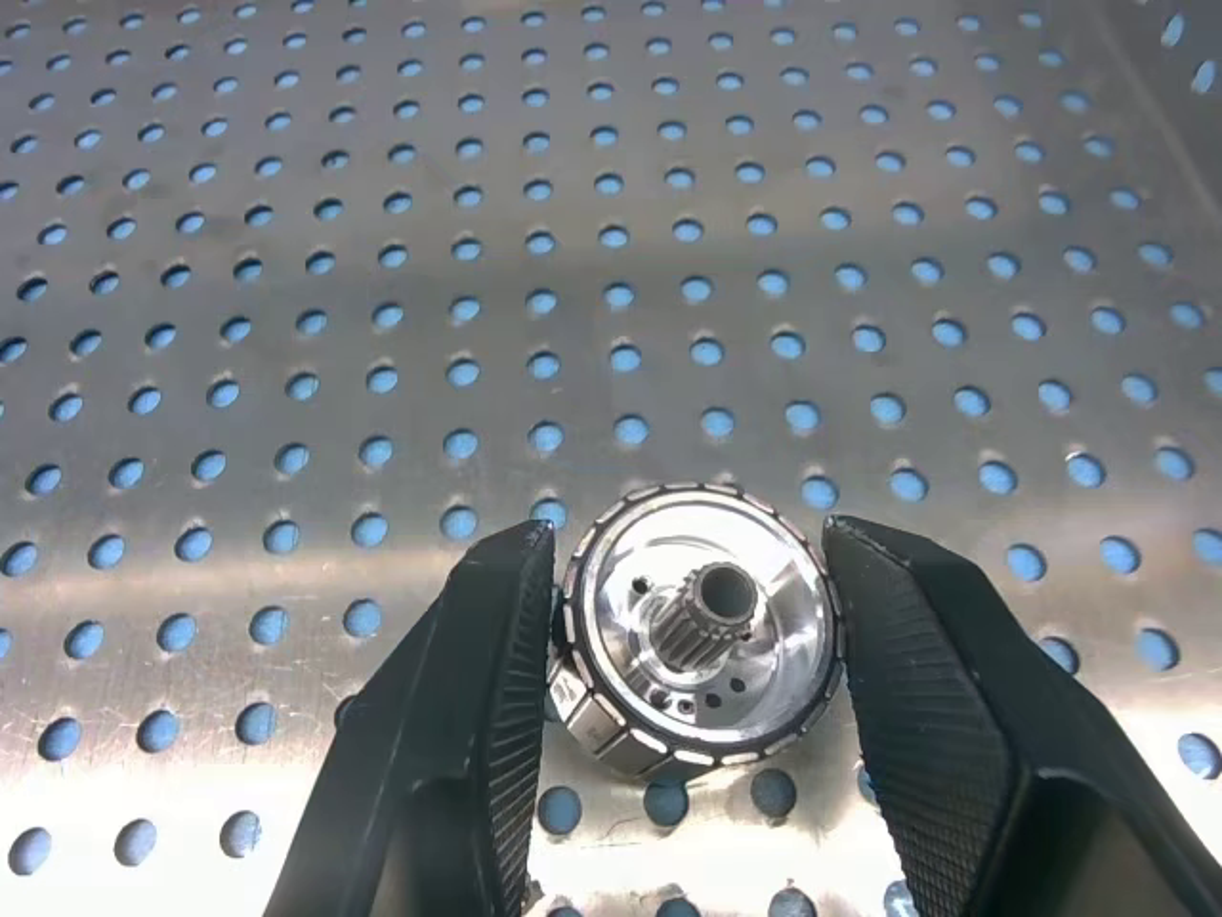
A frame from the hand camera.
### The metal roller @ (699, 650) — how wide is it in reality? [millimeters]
About 35 mm.

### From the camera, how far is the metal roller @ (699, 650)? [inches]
Roughly 3.6 in.

